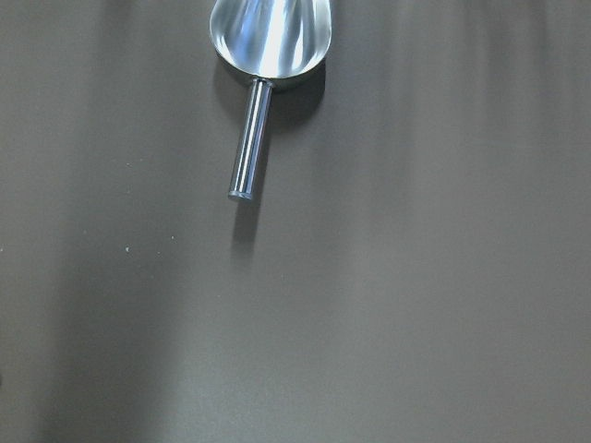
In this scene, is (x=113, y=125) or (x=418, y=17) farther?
(x=418, y=17)

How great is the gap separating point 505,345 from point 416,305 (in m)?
0.086

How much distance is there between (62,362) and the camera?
1.092ft

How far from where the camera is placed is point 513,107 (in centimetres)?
39.0

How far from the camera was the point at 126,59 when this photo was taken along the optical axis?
1.187 feet

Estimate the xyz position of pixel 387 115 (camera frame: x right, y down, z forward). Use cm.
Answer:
(8.0, -9.3, 37.8)

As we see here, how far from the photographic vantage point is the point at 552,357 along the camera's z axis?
1.212 feet

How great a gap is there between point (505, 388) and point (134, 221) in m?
0.342

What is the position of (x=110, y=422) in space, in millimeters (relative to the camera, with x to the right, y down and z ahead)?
(-145, 158, 332)

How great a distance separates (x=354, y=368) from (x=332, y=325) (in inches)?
1.55

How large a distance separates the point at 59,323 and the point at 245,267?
15.1 cm

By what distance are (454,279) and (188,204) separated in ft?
0.773

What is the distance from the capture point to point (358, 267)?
36.2 cm

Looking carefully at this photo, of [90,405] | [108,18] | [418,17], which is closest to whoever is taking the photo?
[90,405]

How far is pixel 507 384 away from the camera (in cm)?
36.3

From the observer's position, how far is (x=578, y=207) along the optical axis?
0.386 metres

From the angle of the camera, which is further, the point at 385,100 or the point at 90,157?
the point at 385,100

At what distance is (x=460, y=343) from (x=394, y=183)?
0.486 feet

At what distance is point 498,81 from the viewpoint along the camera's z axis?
1.285 feet

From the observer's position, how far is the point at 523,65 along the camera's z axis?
39.6 centimetres

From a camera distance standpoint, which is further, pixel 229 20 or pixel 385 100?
pixel 385 100

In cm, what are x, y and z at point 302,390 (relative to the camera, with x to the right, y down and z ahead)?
(0.5, 13.9, 34.8)

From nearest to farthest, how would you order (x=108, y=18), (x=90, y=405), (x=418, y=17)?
(x=90, y=405) < (x=108, y=18) < (x=418, y=17)
